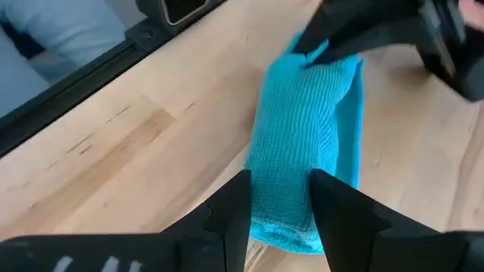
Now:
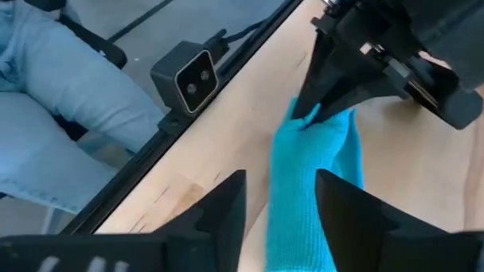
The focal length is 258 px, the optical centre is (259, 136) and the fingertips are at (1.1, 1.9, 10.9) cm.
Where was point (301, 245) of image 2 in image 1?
[285, 197]
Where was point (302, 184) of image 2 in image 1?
[295, 125]
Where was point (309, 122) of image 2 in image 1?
[311, 61]
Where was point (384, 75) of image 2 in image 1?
[418, 15]
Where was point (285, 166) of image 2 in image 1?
[279, 101]
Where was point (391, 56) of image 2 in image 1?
out of view
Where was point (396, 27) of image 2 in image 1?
out of view
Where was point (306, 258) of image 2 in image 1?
[288, 210]
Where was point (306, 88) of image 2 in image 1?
[317, 19]
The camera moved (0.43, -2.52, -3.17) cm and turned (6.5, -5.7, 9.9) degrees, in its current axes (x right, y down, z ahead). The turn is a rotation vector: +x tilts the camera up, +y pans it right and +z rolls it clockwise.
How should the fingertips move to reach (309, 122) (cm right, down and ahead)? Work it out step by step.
Match in image 1: (311, 61)
Lens distortion: small
Without the rotation = (311, 61) rotated by (-6.5, 5.7, -9.9) degrees = (325, 81)
Parallax in y = 81 - 122 = -41 px
Pixels from centre = 81 - 136 = -55 px
Depth = (focal length × move down - pixels from centre × move ahead) / parallax = (258 × (-2.52) - (-55) × (-3.17)) / (-41) = (-650.16 - 174.35) / (-41) = -824.51 / (-41) = 20.1 cm
Right of the camera = (x - centre x) × depth / focal length = (309 - 259) × 20.1 / 258 = 3.9 cm
Down from the camera = (y - centre y) × depth / focal length = (122 - 136) × 20.1 / 258 = -1.1 cm
Offset = (right, down, depth) - fingertips = (3.9, -1.1, 20.1) - (1.1, 1.9, 10.9) = (2.8, -3.0, 9.2) cm
Between the fingers? no
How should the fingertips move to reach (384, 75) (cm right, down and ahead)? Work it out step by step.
Match in image 1: (418, 15)
Lens distortion: small
Without the rotation = (418, 15) rotated by (-6.5, 5.7, -9.9) degrees = (424, 15)
Parallax in y = 15 - 75 = -60 px
Pixels from centre = 15 - 136 = -121 px
Depth = (focal length × move down - pixels from centre × move ahead) / parallax = (258 × (-2.52) - (-121) × (-3.17)) / (-60) = (-650.16 - 383.57) / (-60) = -1033.73 / (-60) = 17.2 cm
Right of the camera = (x - centre x) × depth / focal length = (384 - 259) × 17.2 / 258 = 8.3 cm
Down from the camera = (y - centre y) × depth / focal length = (75 - 136) × 17.2 / 258 = -4.1 cm
Offset = (right, down, depth) - fingertips = (8.3, -4.1, 17.2) - (1.1, 1.9, 10.9) = (7.2, -6.0, 6.3) cm
Between the fingers? no
